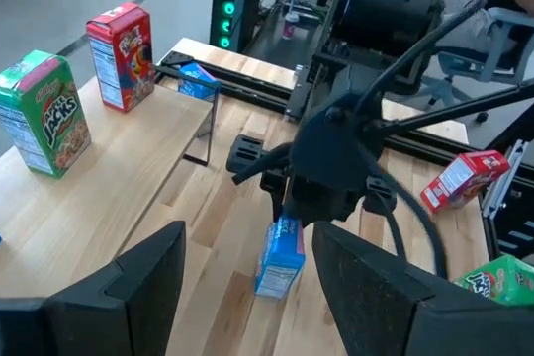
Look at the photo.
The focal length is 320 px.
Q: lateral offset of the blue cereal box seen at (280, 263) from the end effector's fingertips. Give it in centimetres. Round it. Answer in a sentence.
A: The lateral offset of the blue cereal box seen at (280, 263) from the gripper fingertips is 5 centimetres to the right.
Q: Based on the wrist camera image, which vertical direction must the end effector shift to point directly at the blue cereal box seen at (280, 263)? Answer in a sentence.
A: In the camera picture, the jaws need to travel toward the blue cereal box seen at (280, 263) by going down.
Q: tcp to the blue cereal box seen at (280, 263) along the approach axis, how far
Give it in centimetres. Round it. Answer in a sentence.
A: The forward offset of the blue cereal box seen at (280, 263) from the gripper's fingertips along the gripper's pointing direction is 22 centimetres.
